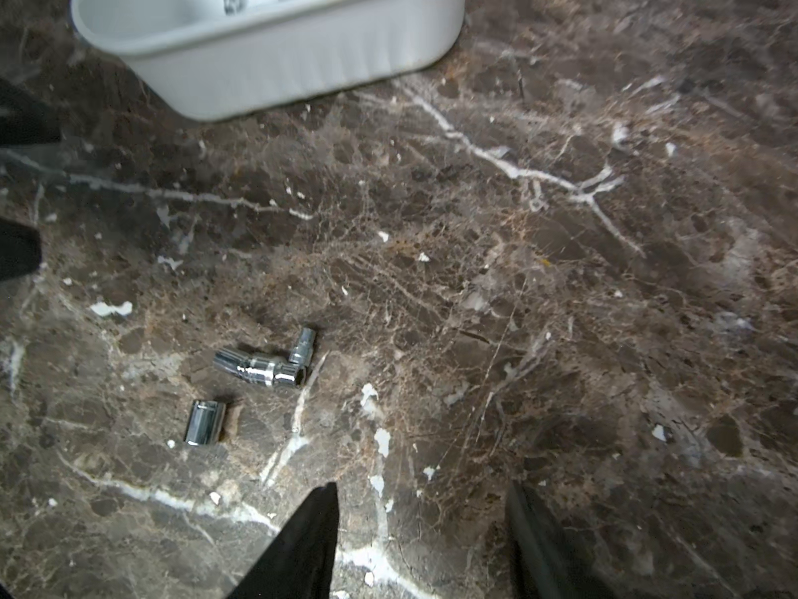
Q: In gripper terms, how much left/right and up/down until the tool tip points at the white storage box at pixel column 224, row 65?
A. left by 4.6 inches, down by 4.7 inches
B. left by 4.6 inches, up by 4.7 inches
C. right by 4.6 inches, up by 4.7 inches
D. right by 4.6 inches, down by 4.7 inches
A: B
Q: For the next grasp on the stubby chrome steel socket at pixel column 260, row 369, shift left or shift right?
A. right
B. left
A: B
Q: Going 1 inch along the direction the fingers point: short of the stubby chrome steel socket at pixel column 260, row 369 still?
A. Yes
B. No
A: A
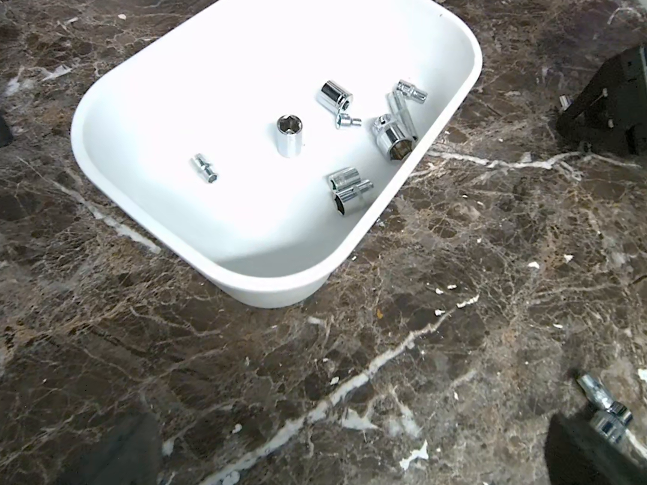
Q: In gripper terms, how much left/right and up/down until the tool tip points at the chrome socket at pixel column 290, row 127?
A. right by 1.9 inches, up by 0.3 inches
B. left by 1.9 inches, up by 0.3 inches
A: B
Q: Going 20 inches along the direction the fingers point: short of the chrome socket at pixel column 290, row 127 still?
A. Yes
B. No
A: B
